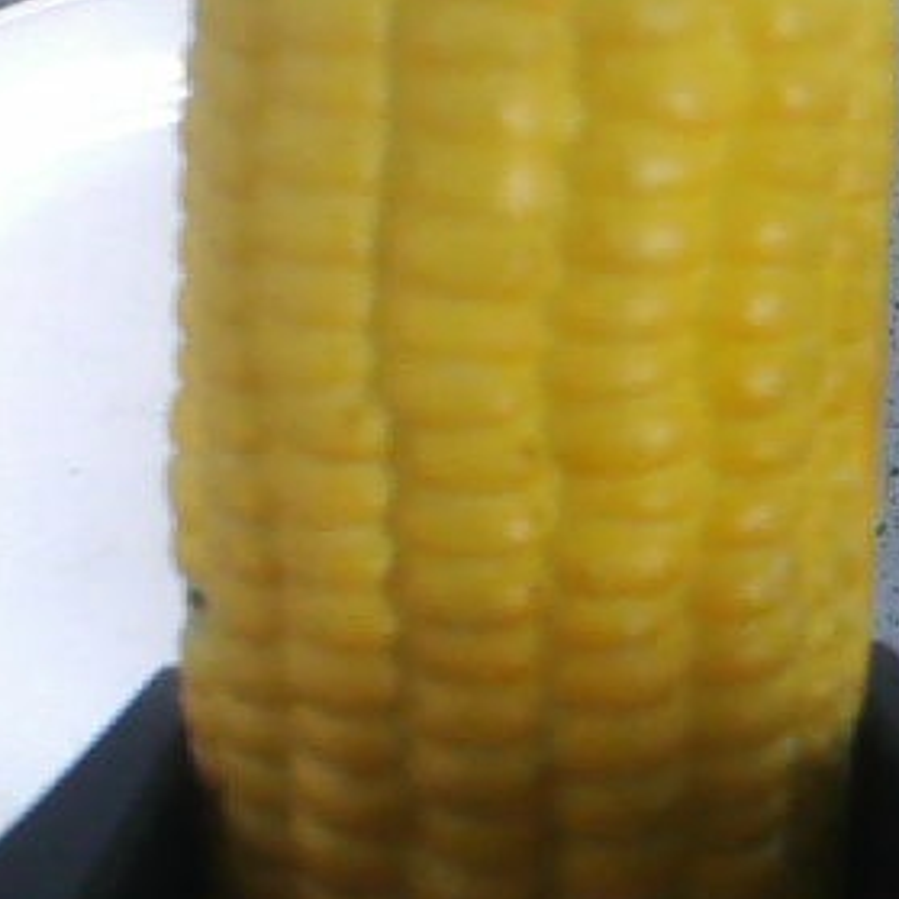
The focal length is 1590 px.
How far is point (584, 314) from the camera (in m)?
0.088
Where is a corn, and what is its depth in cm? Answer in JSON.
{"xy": [542, 130], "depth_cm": 8.7}
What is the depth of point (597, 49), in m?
0.086
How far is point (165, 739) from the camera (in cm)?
10.2
